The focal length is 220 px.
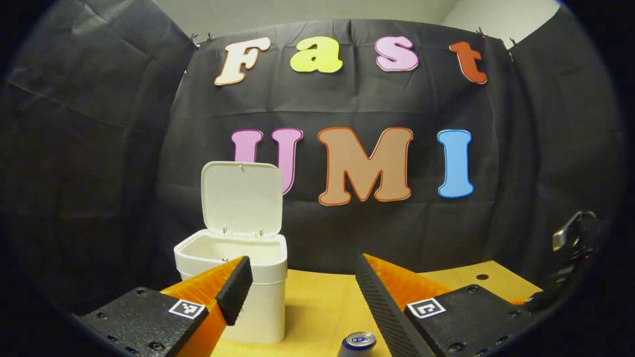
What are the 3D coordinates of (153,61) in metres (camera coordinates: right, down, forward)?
(-0.782, -0.607, 0.619)

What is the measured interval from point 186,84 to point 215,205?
899 millimetres

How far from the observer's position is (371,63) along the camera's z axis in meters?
0.711

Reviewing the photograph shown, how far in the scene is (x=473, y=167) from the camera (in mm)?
627

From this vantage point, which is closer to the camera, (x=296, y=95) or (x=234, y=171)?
(x=234, y=171)

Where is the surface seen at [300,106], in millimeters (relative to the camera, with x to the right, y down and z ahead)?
(-64, -309, 753)

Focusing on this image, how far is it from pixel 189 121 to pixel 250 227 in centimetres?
73.6

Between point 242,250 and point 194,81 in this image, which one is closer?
point 242,250

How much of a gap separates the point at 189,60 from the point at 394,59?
111.1 centimetres

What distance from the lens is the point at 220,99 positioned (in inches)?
32.53

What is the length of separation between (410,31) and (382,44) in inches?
7.24

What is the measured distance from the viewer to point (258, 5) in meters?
1.414

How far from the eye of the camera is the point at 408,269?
698 millimetres

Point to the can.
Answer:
(355,348)

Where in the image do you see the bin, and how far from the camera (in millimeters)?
[253, 309], 303 millimeters

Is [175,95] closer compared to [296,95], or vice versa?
[296,95]

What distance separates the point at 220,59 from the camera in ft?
2.817

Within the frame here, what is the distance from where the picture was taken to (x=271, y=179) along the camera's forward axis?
0.455 m

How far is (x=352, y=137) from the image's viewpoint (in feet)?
2.260
